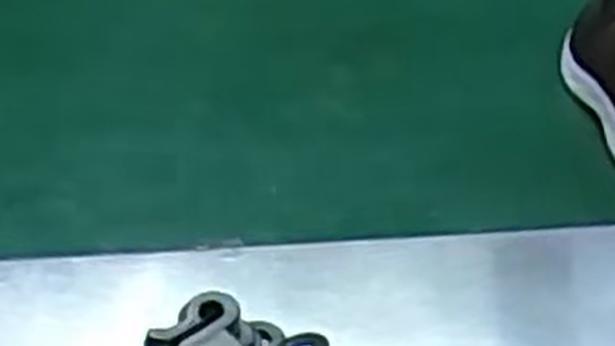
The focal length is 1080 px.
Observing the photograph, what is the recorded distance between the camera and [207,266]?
48.3cm

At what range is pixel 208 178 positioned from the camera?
684 mm

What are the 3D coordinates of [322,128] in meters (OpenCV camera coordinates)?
(0.009, -0.028, 0.679)

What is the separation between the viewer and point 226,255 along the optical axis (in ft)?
1.598

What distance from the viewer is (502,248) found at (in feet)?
1.652

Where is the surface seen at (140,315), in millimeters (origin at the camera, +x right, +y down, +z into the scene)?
(-70, 60, 449)

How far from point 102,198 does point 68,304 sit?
0.870 ft

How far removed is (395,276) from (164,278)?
104mm

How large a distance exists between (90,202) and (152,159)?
6.5 centimetres

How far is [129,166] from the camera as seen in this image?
69.2cm

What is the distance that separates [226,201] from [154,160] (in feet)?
0.180

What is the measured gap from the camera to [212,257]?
48.5cm

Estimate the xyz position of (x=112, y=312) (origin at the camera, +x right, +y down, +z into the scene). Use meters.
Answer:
(-0.082, 0.059, 0.450)

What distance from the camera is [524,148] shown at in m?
0.690

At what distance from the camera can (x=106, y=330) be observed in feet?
1.459

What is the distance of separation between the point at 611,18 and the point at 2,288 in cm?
39.6

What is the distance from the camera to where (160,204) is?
0.691 metres
